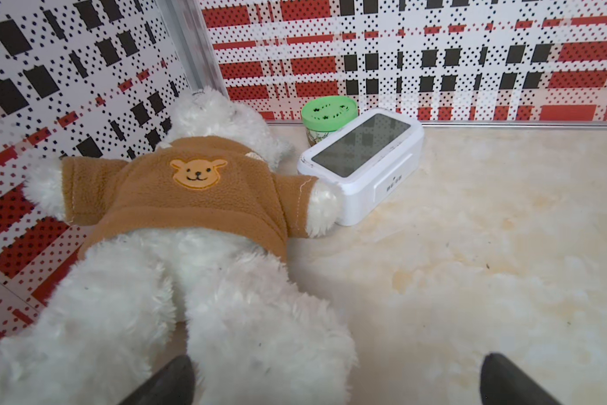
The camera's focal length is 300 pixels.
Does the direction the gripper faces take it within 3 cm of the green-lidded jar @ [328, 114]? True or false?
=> True.
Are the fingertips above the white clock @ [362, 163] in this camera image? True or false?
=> False.
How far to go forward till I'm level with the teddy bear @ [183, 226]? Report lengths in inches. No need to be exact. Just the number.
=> 4
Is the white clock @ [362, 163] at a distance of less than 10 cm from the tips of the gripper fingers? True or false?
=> False.
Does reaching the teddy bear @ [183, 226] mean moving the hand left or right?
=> left
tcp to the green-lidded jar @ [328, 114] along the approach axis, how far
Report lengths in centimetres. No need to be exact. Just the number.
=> 32
